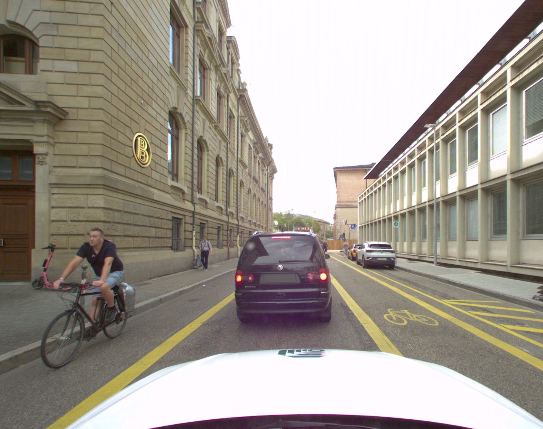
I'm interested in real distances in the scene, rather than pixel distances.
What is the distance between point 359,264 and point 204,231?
10378 millimetres

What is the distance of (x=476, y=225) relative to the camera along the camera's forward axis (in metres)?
13.6

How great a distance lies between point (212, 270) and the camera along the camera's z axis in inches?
593

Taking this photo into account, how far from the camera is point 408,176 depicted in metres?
22.7

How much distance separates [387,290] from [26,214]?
11381 millimetres

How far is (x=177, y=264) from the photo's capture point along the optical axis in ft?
44.2

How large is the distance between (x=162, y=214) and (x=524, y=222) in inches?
574

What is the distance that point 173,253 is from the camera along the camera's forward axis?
13.0m

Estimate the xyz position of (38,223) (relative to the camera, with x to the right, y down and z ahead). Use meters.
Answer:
(-6.53, 0.29, 8.73)

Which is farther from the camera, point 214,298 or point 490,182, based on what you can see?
point 490,182

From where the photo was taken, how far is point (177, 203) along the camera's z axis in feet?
44.8

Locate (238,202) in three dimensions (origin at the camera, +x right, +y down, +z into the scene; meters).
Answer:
(-2.94, -0.97, 26.63)

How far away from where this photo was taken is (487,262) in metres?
12.0

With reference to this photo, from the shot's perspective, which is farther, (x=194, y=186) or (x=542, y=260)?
(x=194, y=186)

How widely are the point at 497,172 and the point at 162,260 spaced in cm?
1507

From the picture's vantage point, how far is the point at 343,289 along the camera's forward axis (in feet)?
28.8

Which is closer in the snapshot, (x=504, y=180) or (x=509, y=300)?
(x=509, y=300)

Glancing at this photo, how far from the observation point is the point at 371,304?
6.70 metres

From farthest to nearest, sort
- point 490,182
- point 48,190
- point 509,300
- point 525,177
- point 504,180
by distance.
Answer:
point 490,182 > point 504,180 > point 525,177 > point 48,190 > point 509,300

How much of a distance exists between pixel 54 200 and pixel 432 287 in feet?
39.5

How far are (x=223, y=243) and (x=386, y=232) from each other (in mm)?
16581

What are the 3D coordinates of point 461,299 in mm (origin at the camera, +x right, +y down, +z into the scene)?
(5233, 2294, 7228)

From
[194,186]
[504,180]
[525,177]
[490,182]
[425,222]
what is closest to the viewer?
[525,177]
